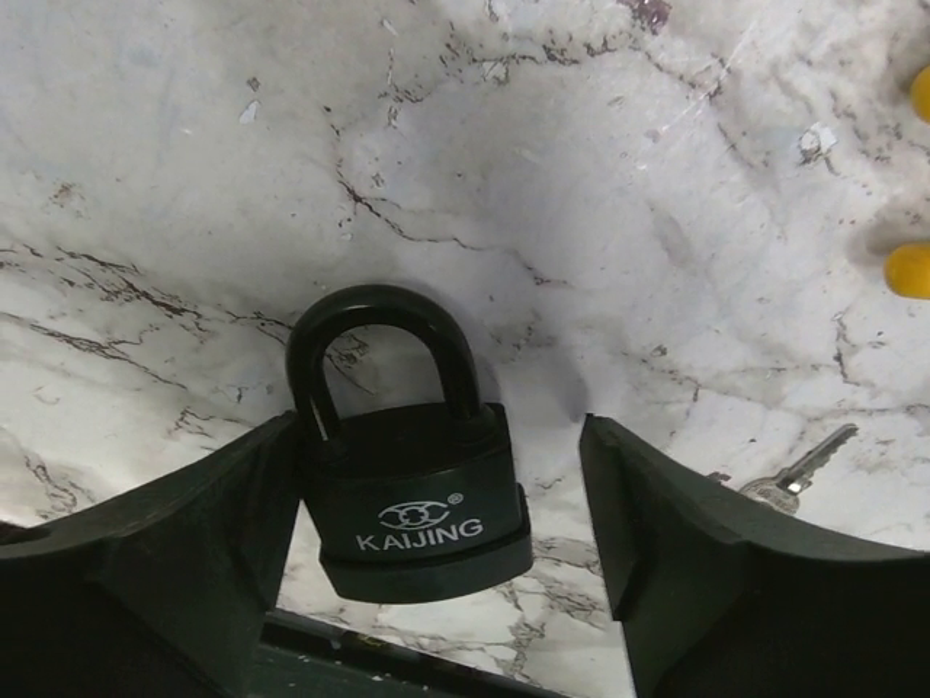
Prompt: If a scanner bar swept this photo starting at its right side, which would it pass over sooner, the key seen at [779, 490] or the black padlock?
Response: The key.

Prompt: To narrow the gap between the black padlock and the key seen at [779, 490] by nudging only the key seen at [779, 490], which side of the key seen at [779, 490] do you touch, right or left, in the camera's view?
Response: Right.

